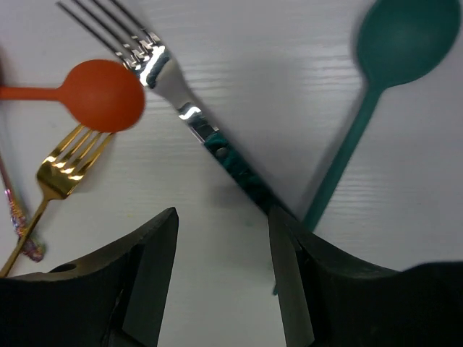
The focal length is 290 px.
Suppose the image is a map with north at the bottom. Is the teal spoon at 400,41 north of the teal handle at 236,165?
no

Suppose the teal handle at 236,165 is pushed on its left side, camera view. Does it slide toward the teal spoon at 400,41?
yes

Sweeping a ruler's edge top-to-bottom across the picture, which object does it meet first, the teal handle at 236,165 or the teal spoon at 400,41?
the teal spoon

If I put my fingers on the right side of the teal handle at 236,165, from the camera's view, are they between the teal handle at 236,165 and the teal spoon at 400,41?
yes

